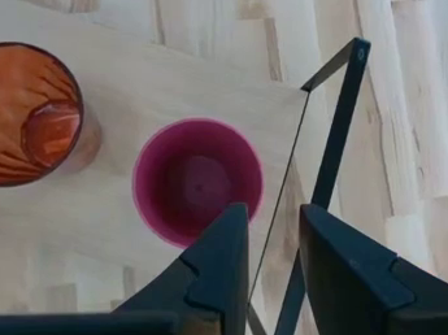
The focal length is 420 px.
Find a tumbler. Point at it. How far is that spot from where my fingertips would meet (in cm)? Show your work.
Where the fingertips would meet: pixel (285, 223), depth ≈ 10.9 cm
Tumbler: pixel (5, 112), depth ≈ 31.5 cm
Ahead = object depth - fingertip depth = 31.5 - 10.9 = 20.6 cm
Right of the fingertips ≈ -19.0 cm
Down from the fingertips ≈ -4.8 cm
Straight-line distance = sqrt(ahead^2 + right^2 + down^2) = sqrt(20.6^2 + (-19.0)^2 + (-4.8)^2) = 28.4 cm
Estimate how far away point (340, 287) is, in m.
0.079
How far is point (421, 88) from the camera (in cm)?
46.1
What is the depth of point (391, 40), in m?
0.463
